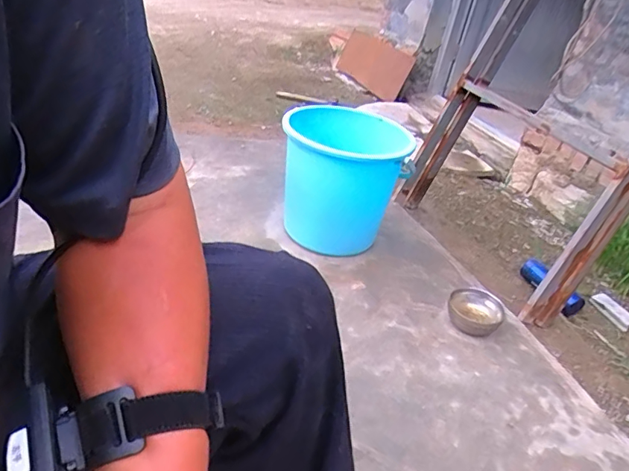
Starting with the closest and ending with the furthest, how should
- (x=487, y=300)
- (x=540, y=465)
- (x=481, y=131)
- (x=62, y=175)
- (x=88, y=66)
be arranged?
1. (x=88, y=66)
2. (x=62, y=175)
3. (x=540, y=465)
4. (x=487, y=300)
5. (x=481, y=131)

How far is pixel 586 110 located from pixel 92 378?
1.852 meters

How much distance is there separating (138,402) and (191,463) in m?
0.044

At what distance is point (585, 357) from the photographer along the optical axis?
110.0cm

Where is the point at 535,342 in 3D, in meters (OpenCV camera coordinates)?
(0.501, 0.242, 1.124)

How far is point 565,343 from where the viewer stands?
1136 millimetres

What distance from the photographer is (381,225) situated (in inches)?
58.39

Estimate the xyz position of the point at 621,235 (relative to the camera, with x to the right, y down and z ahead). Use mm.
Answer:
(813, 1, 1315)

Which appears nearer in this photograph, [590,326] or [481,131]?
[590,326]

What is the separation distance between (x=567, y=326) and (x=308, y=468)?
3.105 ft

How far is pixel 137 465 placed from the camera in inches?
10.20

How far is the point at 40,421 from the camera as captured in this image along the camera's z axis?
28.1cm

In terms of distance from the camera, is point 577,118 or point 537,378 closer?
point 537,378

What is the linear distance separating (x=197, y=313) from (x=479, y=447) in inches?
28.87

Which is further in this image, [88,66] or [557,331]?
[557,331]

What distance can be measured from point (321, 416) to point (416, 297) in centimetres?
81.0

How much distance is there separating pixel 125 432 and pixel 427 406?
77.5cm

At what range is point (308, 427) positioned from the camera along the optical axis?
0.439 metres

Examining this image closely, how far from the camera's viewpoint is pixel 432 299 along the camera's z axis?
1218 millimetres

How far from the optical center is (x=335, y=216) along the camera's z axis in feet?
4.649

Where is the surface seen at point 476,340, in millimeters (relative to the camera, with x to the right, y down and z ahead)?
(361, 235, 1104)

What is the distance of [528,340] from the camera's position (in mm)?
1122

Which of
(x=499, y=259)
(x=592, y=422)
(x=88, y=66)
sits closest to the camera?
(x=88, y=66)
